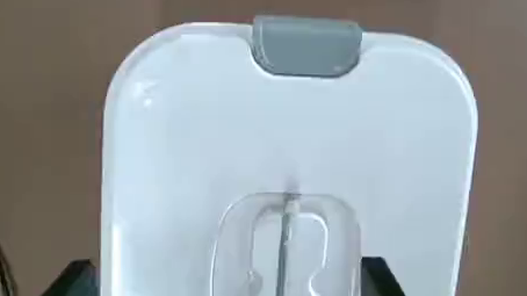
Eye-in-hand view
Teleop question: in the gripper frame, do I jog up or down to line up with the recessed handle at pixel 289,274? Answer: down
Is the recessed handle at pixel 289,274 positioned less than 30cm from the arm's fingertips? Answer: yes
